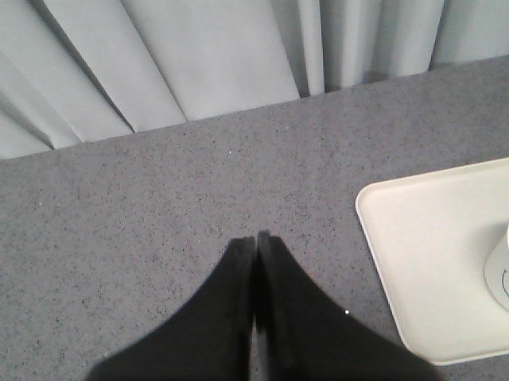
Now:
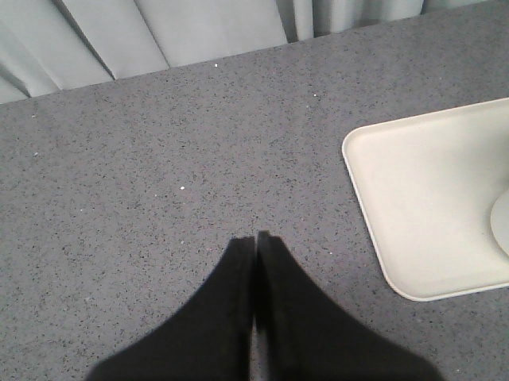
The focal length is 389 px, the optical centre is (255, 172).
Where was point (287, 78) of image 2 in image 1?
[300, 133]
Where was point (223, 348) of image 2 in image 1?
on the gripper
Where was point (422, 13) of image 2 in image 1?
[430, 70]
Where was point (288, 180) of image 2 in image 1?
[303, 235]
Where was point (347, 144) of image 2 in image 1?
[361, 199]
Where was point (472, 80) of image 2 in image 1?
[481, 137]
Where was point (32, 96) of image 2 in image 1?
[55, 148]
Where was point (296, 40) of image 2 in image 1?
[308, 95]
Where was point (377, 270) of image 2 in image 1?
[394, 331]
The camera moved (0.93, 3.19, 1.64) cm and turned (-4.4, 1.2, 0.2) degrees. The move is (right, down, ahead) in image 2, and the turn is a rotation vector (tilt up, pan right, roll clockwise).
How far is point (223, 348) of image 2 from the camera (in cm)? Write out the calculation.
In image 1: it moves with the camera, so can't triangulate
Depth ≈ 6.3 cm
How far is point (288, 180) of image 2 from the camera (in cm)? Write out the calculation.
In image 1: (303, 235)
Lens distortion: small
Corrected for the turn = (303, 235) rotated by (4.4, -1.2, -0.2) degrees = (295, 204)
Parallax in y = 204 − 180 = 24 px
Pixels from centre = 204 − 172 = 32 px
Depth = (focal length × move down − pixels from centre × move ahead) ÷ parallax = (389 × 3.19 − 32 × 1.64) ÷ 24 = (1240.91 − 52.48) ÷ 24 = 1188.43 ÷ 24 = 49.5 cm
